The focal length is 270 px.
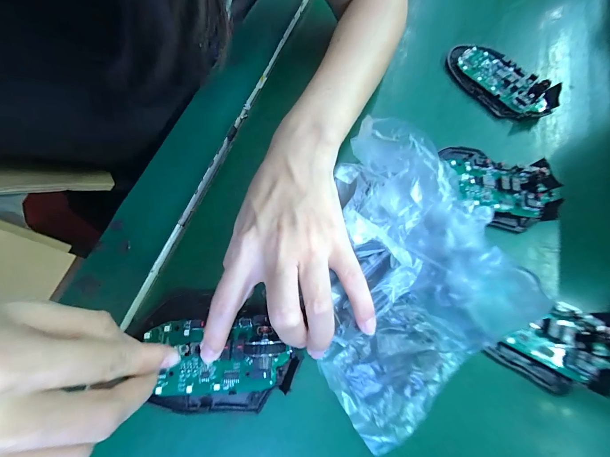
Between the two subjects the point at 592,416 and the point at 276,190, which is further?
the point at 592,416

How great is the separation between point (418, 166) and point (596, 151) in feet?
0.950

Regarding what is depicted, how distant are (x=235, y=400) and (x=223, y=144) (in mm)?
205

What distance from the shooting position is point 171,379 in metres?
0.176

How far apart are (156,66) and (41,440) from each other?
0.279 metres

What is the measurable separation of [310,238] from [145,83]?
0.226 m

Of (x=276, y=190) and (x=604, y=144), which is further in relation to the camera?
(x=604, y=144)

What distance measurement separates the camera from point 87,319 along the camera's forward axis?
143mm

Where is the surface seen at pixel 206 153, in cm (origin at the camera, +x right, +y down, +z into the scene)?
(-8.9, -6.7, 24.5)

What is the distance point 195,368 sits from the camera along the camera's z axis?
0.589 ft

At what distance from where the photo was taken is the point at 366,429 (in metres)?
0.172

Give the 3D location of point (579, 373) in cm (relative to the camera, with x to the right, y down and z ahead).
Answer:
(19.2, 10.1, 19.1)

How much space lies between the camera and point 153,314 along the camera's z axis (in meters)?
0.193

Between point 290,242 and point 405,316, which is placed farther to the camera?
point 405,316

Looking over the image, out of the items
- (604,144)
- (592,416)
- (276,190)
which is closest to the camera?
(276,190)

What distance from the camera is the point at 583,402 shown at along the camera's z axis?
9.69 inches

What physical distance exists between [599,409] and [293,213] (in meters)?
0.317

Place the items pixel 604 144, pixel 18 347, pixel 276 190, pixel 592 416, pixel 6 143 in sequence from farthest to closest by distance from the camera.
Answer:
pixel 604 144 > pixel 592 416 > pixel 6 143 > pixel 276 190 > pixel 18 347

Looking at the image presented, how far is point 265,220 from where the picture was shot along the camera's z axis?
0.164 metres

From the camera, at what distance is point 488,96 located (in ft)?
0.896

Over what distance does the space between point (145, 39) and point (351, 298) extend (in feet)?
0.922

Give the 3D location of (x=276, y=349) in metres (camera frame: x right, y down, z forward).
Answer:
(-0.018, 0.074, 0.167)

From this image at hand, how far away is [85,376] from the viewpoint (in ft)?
0.396
